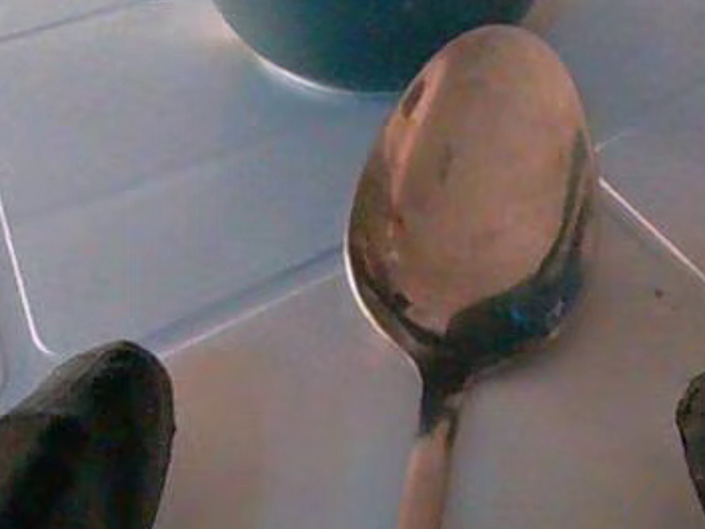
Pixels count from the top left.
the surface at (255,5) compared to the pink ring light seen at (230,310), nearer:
Not in the image
metal spoon pixel:
(469,199)
